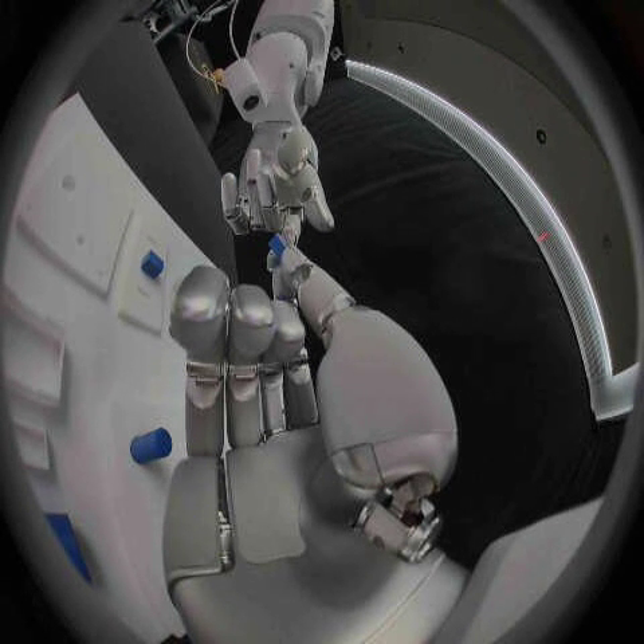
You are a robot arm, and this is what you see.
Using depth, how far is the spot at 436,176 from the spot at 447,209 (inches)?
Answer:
approximately 9.9 inches
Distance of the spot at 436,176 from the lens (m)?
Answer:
approximately 0.857 metres
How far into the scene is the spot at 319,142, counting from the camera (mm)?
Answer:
approximately 1076 millimetres
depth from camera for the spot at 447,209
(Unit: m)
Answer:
approximately 0.783 metres
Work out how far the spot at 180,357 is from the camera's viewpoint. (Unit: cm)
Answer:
approximately 17.4 centimetres
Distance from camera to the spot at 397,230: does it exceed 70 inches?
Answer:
no
